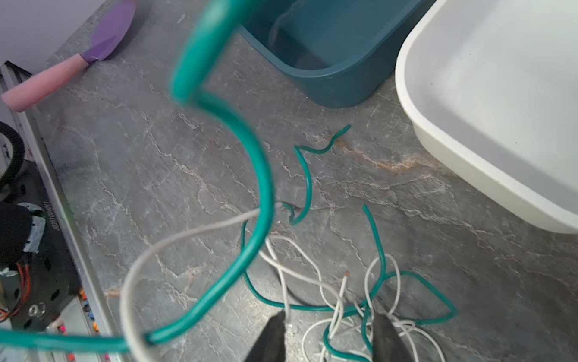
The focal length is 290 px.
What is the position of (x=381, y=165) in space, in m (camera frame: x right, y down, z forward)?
(0.076, -0.012, 0.226)

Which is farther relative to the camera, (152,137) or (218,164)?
(152,137)

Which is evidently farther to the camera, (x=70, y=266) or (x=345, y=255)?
(x=70, y=266)

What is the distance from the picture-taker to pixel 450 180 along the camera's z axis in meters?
0.202

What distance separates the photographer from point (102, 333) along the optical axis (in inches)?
11.45

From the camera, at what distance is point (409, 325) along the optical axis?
0.621ft

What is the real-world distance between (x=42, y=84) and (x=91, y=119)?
8.6 centimetres

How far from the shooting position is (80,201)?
1.167ft

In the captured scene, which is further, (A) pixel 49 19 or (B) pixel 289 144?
(A) pixel 49 19

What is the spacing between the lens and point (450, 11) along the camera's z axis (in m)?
0.181

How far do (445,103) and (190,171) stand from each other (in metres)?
0.244

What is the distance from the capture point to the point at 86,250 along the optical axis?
33.0cm

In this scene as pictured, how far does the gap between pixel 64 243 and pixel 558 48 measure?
484 mm

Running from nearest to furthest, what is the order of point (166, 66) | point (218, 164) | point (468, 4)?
point (468, 4) → point (218, 164) → point (166, 66)

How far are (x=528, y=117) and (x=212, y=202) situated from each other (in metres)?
0.268

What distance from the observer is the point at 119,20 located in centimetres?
42.0

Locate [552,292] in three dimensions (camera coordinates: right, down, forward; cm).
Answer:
(16.2, 6.4, 16.1)

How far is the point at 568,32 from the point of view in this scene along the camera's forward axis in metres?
0.190

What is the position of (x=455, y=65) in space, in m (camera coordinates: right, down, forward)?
(0.136, -0.088, 0.216)

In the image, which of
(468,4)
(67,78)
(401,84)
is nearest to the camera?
(401,84)

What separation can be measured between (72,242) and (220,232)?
17.6 centimetres

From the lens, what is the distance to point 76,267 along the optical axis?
0.326 m
